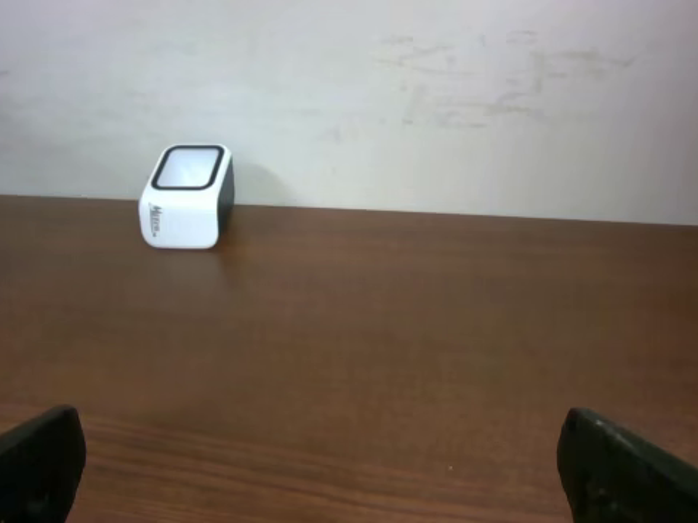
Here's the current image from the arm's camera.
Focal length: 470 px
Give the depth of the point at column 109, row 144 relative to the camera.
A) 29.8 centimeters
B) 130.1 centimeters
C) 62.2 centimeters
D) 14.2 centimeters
C
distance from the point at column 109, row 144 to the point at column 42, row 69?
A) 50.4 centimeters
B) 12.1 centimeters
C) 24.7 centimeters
B
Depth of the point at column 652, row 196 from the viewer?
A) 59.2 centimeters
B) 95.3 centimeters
A
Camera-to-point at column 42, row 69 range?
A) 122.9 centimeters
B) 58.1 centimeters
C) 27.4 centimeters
B
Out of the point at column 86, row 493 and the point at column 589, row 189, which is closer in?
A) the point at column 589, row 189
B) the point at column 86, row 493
B
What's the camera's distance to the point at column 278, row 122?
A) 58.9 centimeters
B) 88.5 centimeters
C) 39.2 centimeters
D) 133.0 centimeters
A
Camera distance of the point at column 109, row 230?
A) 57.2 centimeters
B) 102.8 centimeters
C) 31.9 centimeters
A
